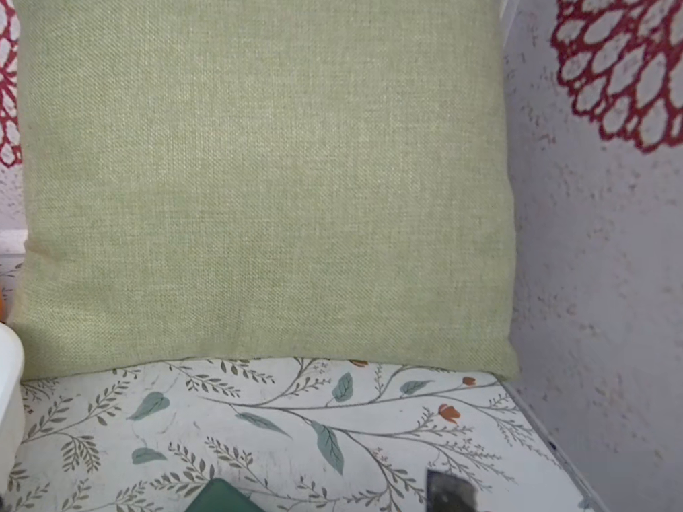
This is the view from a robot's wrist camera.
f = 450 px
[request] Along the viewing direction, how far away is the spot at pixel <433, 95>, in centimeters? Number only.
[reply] 33.7
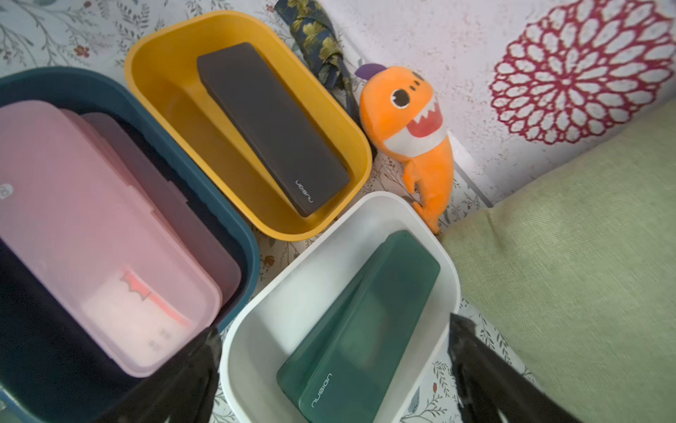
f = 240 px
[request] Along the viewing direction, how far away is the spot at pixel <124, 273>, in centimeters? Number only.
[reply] 17.7
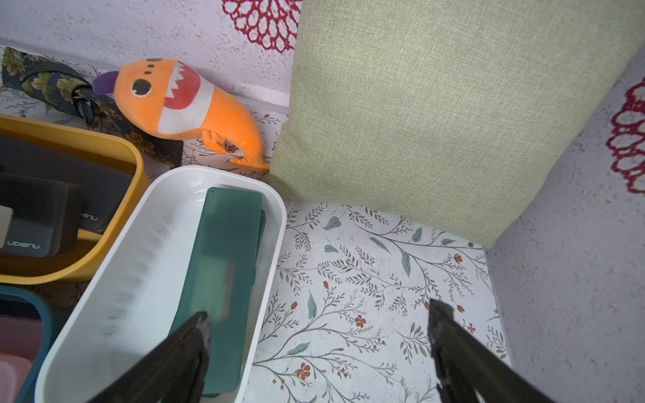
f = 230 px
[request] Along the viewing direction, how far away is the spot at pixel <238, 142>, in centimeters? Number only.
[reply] 35.8
